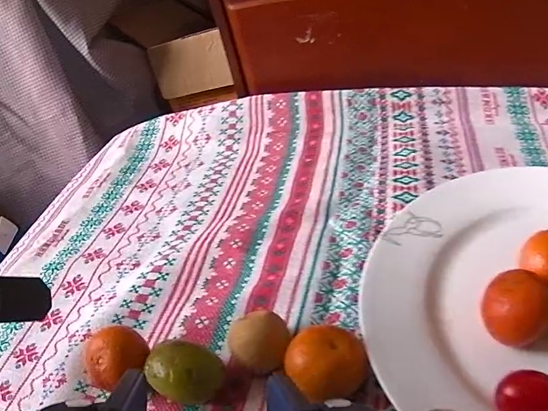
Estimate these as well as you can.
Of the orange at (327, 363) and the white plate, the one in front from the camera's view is the orange.
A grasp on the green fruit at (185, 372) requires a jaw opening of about 3.4 centimeters.
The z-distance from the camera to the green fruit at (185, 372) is 19.7 centimeters.
